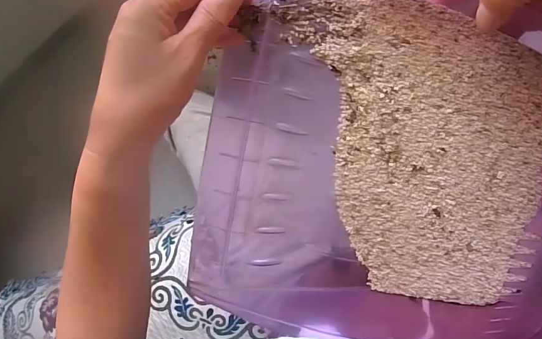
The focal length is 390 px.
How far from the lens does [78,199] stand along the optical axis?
8.27 inches

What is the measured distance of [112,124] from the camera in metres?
0.190

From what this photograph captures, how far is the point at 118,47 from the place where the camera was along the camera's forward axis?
0.187 meters

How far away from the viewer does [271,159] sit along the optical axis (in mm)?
258

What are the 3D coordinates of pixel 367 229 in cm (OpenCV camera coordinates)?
(6.7, 4.1, 26.1)

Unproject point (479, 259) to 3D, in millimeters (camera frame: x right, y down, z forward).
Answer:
(145, 59, 237)

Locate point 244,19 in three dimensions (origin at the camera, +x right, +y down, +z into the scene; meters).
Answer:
(-0.018, -0.096, 0.234)

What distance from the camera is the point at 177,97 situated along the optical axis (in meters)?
0.201

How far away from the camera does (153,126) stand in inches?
7.95

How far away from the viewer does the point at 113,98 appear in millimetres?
187

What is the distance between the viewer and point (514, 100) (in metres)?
0.211

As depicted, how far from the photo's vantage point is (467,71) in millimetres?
218
